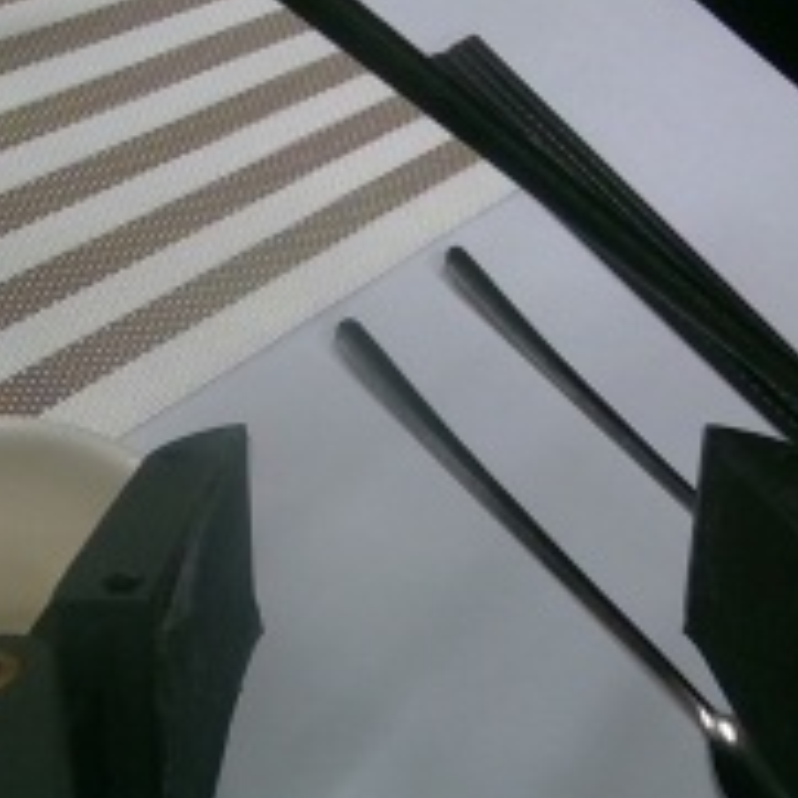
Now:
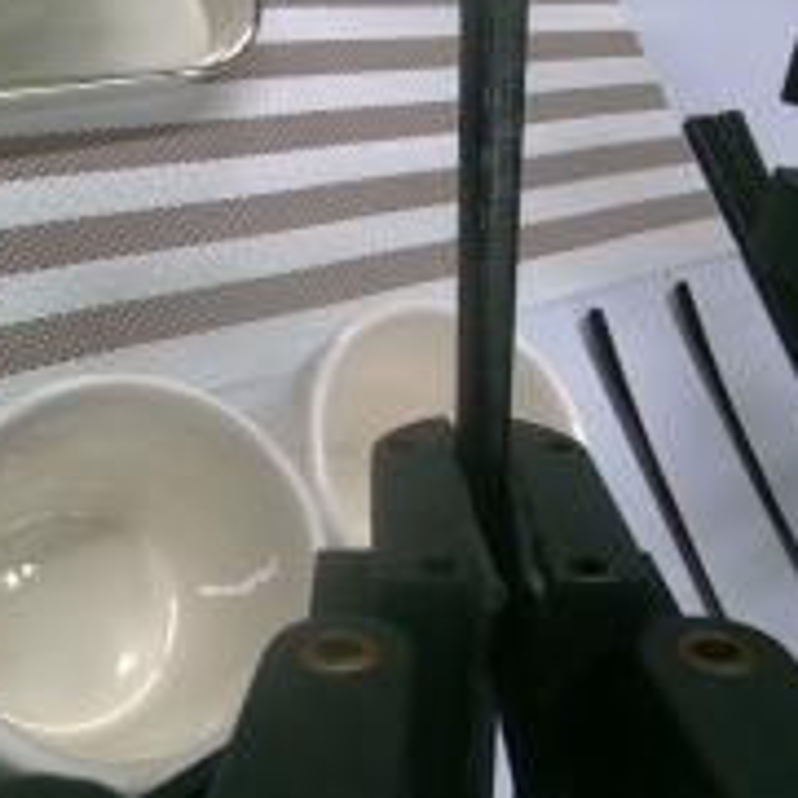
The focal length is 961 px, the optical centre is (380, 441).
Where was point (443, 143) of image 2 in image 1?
[89, 207]
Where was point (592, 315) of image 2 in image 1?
[344, 329]
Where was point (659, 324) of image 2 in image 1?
[437, 305]
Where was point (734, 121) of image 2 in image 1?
[471, 49]
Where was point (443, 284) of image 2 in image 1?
[129, 367]
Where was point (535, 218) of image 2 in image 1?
[238, 247]
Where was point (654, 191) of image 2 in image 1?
[379, 168]
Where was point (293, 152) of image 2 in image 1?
out of view
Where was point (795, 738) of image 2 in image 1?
on the gripper
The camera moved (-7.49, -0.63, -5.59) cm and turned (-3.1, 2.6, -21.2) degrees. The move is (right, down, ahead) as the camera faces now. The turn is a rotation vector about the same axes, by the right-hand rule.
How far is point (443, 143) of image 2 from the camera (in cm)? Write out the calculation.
Match in image 1: (89, 207)
Lens distortion: small
With the camera's turn undone = (89, 207) rotated by (3.1, -2.6, 21.2) degrees = (154, 48)
Shift in x = 154 − 443 = -289 px
Pixels from centre = 154 − 380 = -226 px
Depth = (focal length × move right − pixels from centre × move ahead) ÷ shift = (961 × (-7.49) − (-226) × (-5.59)) ÷ (-289) = (-7197.89 − 1263.34) ÷ (-289) = -8461.23 ÷ (-289) = 29.3 cm
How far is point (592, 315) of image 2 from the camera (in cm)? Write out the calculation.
Match in image 1: (344, 329)
Lens distortion: small
With the camera's turn undone = (344, 329) rotated by (3.1, -2.6, 21.2) degrees = (354, 263)
Shift in x = 354 − 592 = -238 px
Pixels from centre = 354 − 380 = -26 px
Depth = (focal length × move right − pixels from centre × move ahead) ÷ shift = (961 × (-7.49) − (-26) × (-5.59)) ÷ (-238) = (-7197.89 − 145.34) ÷ (-238) = -7343.23 ÷ (-238) = 30.9 cm
